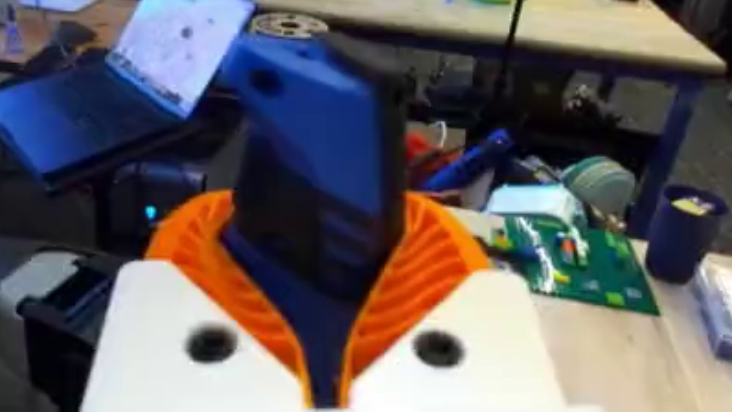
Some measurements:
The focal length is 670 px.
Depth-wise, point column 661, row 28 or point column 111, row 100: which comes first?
point column 111, row 100
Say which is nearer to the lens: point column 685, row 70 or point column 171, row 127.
point column 171, row 127
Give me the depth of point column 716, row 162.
11.0 feet
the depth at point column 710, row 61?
7.1 feet
